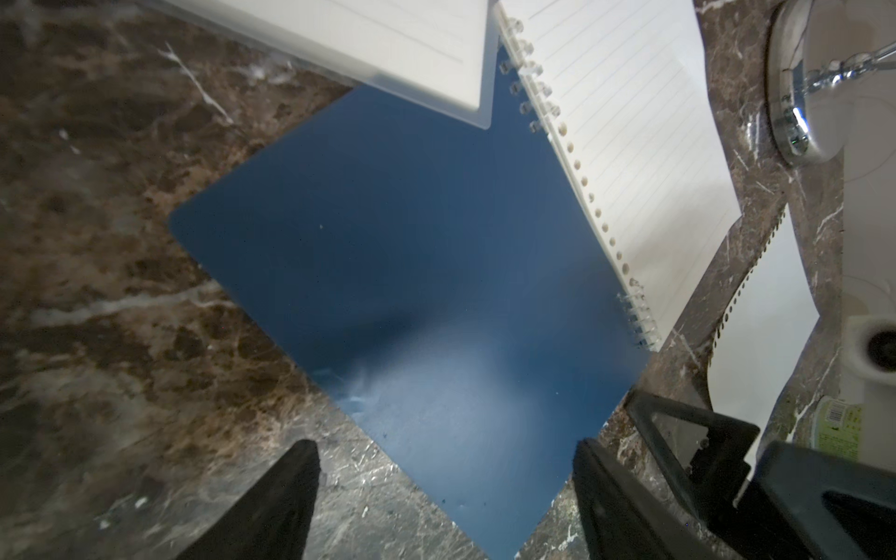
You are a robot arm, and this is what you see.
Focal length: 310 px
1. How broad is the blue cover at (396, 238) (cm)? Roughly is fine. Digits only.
15
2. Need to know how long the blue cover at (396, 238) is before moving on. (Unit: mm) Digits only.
215
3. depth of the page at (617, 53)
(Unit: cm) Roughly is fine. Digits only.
19
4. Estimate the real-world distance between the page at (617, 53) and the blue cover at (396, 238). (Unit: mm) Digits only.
173
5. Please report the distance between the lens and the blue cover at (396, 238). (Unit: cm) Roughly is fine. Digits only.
13
